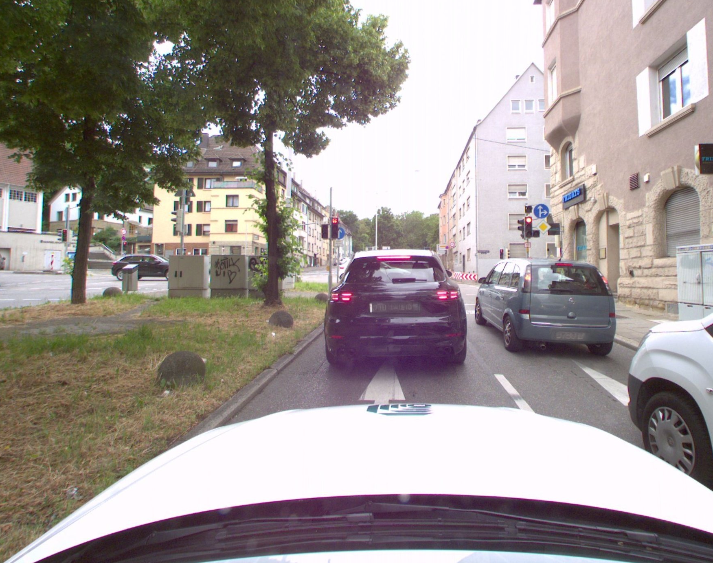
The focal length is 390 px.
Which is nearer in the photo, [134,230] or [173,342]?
[173,342]

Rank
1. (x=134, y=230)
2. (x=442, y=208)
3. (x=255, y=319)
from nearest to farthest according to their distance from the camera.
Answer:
(x=255, y=319) < (x=442, y=208) < (x=134, y=230)

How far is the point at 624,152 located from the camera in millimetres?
11087

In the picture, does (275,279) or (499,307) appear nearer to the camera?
(499,307)

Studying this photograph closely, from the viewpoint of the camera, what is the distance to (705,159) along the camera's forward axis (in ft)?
23.8

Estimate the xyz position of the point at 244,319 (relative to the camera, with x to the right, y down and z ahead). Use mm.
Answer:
(-2297, 764, 8577)

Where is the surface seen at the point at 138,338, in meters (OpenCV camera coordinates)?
(-3.10, 0.79, 6.08)

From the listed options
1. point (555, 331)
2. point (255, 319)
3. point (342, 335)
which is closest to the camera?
point (342, 335)

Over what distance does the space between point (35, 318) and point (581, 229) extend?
677 inches

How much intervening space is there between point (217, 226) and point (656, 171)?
4613 cm

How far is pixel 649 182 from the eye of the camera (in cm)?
1000

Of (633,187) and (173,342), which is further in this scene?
(633,187)

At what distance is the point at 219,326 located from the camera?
7.84 metres

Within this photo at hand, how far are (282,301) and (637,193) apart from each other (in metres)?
10.4

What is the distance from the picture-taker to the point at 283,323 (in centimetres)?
812

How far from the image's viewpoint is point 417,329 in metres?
4.96

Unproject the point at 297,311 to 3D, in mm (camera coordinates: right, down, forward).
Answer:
(-1408, 703, 10022)

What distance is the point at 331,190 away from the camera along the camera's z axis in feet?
51.9

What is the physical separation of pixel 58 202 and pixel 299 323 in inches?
2870

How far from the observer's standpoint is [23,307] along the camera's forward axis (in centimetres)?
1099

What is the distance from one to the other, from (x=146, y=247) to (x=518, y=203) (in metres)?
47.8

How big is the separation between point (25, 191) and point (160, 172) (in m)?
2.66

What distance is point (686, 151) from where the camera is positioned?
850cm
